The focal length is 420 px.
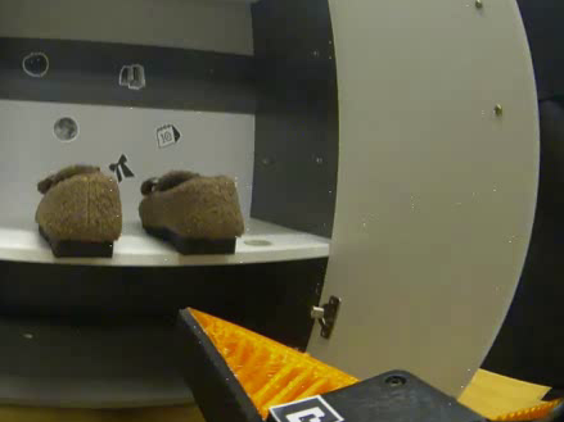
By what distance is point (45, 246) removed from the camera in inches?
14.45

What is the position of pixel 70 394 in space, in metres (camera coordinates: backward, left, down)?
(-0.442, 0.234, 0.286)

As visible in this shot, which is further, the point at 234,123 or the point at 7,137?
the point at 234,123

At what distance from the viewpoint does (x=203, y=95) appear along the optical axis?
71.6 centimetres

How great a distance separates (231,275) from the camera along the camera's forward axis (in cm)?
79.4

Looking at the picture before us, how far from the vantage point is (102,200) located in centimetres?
33.8

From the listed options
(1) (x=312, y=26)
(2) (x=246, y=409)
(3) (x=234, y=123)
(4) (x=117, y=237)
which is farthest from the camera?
(3) (x=234, y=123)

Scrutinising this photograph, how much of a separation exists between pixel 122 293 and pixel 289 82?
1.648ft

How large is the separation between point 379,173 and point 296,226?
200mm

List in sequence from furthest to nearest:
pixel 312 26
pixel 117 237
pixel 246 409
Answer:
1. pixel 312 26
2. pixel 117 237
3. pixel 246 409

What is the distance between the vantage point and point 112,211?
1.143 feet

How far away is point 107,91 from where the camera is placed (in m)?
0.63

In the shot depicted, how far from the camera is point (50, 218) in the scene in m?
0.33

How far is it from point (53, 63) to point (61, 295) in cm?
47.7

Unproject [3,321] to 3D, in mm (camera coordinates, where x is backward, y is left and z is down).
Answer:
(-564, 440, 240)

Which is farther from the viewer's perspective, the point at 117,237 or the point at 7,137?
the point at 7,137

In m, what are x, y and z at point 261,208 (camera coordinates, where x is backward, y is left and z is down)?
(-0.709, 0.035, -0.005)

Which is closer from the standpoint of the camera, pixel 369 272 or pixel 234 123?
pixel 369 272

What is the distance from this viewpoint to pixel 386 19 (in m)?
0.40

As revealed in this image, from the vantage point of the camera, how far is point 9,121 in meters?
0.55

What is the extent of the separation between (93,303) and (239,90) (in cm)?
52.7

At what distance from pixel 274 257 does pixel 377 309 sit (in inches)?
5.59

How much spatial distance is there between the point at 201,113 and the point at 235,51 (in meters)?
0.15
